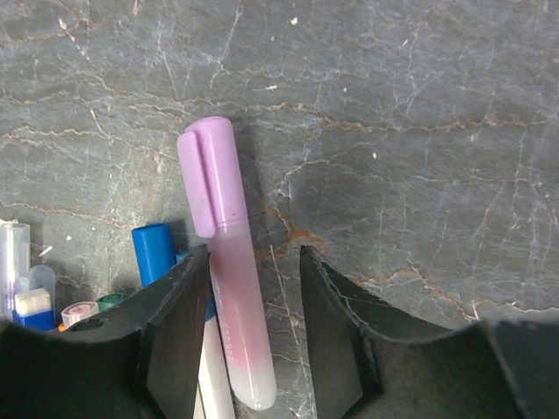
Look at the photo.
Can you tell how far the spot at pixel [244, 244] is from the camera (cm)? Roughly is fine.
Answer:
around 15cm
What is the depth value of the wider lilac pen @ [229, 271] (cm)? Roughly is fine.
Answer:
around 15cm
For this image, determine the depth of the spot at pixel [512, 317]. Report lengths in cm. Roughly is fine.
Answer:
around 16cm
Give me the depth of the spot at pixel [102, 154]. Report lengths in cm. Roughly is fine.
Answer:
around 16cm
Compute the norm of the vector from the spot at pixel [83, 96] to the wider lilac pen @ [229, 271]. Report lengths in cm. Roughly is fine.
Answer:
around 10cm
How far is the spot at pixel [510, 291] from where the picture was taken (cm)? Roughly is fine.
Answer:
around 16cm
